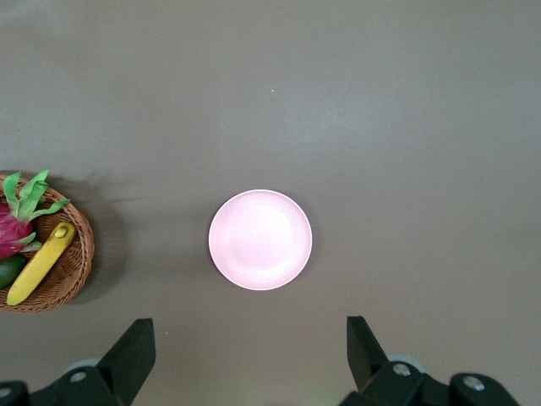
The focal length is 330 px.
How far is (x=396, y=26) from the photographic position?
598 millimetres

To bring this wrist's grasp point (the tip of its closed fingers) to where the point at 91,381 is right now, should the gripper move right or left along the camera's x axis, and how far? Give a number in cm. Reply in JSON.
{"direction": "left", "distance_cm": 4.5}

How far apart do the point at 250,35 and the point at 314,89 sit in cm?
15.1

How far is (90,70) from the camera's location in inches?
23.60

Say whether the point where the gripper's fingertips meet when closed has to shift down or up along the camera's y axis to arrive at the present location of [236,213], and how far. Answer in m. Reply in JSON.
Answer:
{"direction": "up", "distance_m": 0.042}

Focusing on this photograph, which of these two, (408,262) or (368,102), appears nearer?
(368,102)

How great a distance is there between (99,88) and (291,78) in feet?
1.17

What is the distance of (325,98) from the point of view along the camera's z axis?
61.3 centimetres

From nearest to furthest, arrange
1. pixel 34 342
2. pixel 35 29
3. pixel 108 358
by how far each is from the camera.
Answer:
pixel 108 358 < pixel 35 29 < pixel 34 342

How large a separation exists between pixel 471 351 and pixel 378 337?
0.20 metres

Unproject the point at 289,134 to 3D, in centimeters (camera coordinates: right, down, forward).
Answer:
(3.2, -13.2, 62.1)

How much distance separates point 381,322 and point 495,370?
0.905ft

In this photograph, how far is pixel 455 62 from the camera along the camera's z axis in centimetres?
60.8

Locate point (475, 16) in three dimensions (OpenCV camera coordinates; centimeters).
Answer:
(37.5, -34.7, 59.8)

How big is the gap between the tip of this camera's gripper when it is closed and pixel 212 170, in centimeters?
49.1

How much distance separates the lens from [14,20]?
0.59m

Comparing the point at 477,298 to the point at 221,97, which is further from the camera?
the point at 477,298

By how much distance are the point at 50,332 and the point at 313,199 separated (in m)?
0.60

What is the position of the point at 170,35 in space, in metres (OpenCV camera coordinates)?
(-0.187, -0.309, 0.593)

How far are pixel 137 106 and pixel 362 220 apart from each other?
18.97 inches

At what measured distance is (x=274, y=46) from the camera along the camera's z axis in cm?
59.9

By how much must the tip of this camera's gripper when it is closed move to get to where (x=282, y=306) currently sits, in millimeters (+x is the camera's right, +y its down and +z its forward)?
(32, 149, 503)

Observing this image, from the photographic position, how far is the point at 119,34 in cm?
59.2

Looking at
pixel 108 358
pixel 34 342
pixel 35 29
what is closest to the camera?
pixel 108 358

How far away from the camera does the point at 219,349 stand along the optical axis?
678 mm

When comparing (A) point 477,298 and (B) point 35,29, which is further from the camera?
(A) point 477,298

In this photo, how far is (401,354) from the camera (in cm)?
68.7
